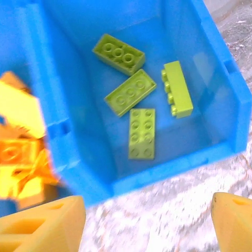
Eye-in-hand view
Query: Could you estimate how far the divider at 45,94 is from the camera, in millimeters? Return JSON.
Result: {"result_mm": 171}
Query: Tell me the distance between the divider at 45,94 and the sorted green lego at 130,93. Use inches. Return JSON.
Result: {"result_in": 4.7}
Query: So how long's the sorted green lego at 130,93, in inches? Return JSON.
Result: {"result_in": 2.5}
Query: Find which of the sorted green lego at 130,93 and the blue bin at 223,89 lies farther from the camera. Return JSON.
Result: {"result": "sorted green lego"}
